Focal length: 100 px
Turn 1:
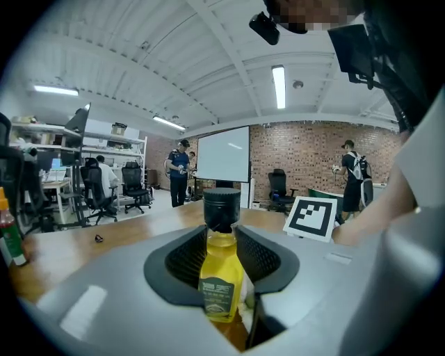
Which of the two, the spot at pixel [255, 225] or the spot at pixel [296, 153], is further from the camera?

The spot at pixel [296, 153]

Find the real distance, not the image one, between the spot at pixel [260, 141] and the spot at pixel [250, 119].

Roughly 0.82 m

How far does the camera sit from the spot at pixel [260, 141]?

Roughly 2.94 m

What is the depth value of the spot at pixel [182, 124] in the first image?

Roughly 3.94 m

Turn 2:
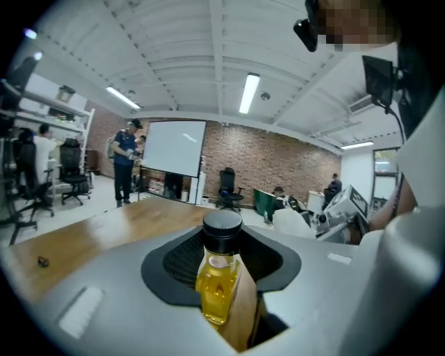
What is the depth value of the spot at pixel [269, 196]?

Roughly 2.38 m

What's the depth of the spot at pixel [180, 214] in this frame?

Roughly 0.48 m

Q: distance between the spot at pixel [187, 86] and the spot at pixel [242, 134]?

Roughly 2.04 m

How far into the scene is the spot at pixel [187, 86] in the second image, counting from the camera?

Roughly 2.12 m

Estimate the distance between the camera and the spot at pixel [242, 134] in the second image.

Roughly 3.09 m

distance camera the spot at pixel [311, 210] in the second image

Roughly 2.97 m

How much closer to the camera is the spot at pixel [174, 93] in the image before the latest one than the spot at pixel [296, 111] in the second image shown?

0.38 m

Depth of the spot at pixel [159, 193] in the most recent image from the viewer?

Roughly 2.68 m

